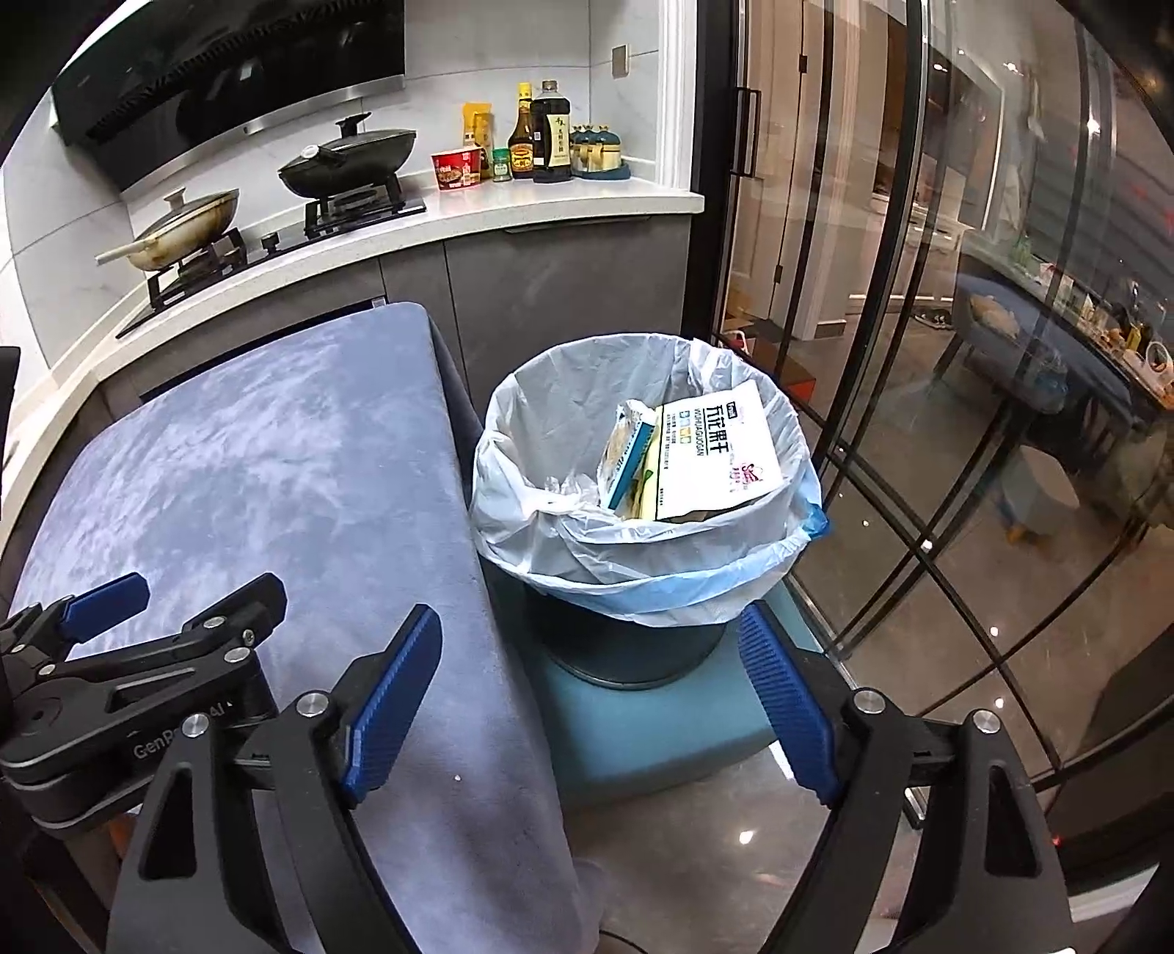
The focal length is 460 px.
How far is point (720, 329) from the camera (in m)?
1.048
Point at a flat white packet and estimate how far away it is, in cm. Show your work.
Position in the image: (715, 459)
Opposite edges: (641, 474), (771, 436)
Span in pixels = √((771 - 641)² + (474 - 436)²) = 135 px
Actual span ≈ 10.5 cm
Distance = focal length × actual span / span in pixels = 460 × 10.5 / 135 = 35.8 cm
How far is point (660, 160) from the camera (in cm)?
80.6
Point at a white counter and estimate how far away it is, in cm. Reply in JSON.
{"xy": [455, 213], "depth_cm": 66.3}
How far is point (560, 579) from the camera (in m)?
0.293
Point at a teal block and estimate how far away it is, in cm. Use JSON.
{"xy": [660, 727], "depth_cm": 42.8}
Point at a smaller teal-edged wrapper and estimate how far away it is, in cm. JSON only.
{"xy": [627, 459], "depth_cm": 36.5}
